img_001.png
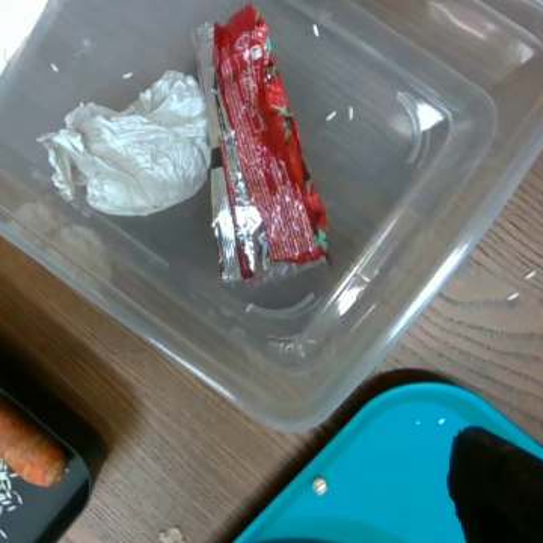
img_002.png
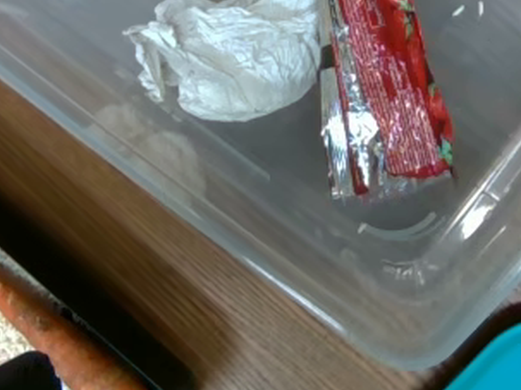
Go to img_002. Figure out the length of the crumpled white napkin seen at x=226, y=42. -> 0.087 m
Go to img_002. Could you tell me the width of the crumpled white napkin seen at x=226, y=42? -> 0.055 m
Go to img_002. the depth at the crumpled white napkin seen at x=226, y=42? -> 0.247 m
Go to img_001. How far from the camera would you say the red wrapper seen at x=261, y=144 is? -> 0.238 m
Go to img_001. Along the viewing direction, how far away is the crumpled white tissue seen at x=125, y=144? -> 0.247 m
